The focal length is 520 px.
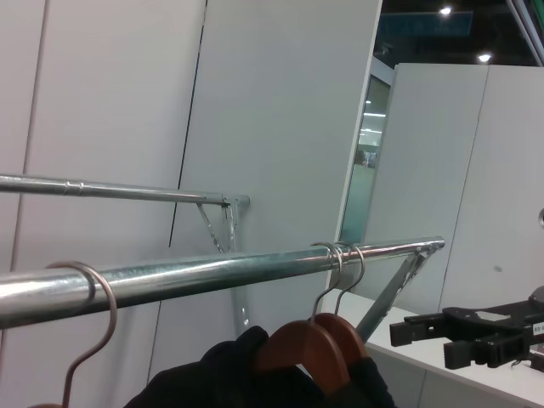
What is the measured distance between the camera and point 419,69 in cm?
208.2

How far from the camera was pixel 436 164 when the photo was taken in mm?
2047

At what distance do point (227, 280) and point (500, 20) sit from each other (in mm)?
4545

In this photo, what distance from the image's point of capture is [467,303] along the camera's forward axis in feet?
6.546

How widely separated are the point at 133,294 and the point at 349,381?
0.292 meters

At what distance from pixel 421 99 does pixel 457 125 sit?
182 millimetres

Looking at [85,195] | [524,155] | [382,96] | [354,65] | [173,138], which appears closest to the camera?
[85,195]

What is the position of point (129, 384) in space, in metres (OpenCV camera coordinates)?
(-0.330, 0.407, 1.223)

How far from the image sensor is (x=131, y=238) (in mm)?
1080

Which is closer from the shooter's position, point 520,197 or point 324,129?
point 324,129

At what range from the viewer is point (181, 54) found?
3.509 ft

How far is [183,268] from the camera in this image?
0.333 meters

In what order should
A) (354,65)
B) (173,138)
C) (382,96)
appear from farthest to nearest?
1. (382,96)
2. (173,138)
3. (354,65)

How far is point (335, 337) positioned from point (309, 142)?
0.469m

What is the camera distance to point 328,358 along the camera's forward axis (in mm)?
522

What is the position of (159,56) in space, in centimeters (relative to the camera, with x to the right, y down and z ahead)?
(-21.9, -30.2, 102.6)

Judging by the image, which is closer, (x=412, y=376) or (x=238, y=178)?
(x=238, y=178)

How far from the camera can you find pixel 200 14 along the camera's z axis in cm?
108.8

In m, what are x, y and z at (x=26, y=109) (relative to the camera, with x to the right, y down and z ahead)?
(-0.391, -0.162, 0.841)

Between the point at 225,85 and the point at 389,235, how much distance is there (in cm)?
129.3

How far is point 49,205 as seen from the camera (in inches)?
36.18

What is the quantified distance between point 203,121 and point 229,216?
9.66 inches

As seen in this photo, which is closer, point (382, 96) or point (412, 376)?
point (412, 376)
